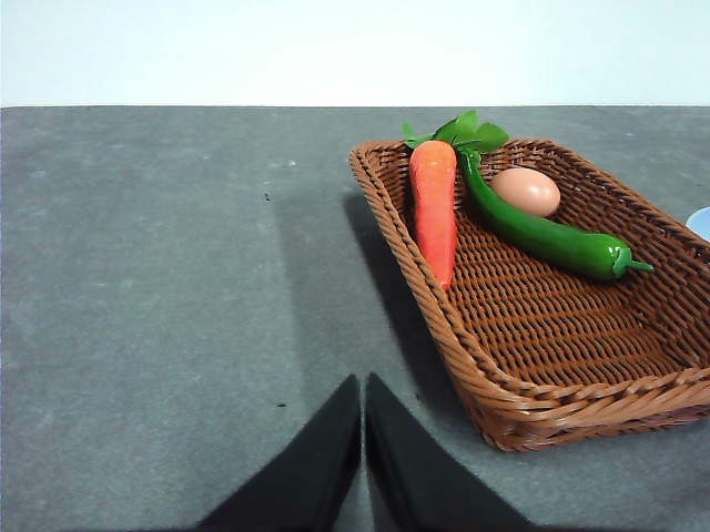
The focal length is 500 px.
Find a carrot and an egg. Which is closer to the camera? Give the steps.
Carrot: pixel (435, 211), depth ~ 36.4 cm
Egg: pixel (525, 191), depth ~ 41.0 cm
Depths: 36.4 < 41.0
Closer to the camera: carrot
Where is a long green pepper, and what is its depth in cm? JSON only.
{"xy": [544, 235], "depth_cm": 37.0}
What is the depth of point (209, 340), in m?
0.308
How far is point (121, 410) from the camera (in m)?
0.261
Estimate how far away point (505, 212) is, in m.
0.398
